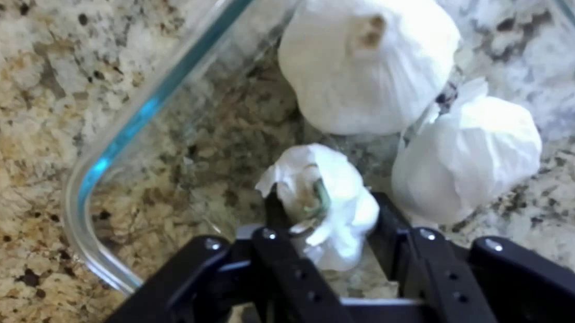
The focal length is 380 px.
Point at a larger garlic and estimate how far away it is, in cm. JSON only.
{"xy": [471, 155], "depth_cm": 13.5}
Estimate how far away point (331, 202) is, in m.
0.142
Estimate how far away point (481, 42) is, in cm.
16.4
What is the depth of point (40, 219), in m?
0.197
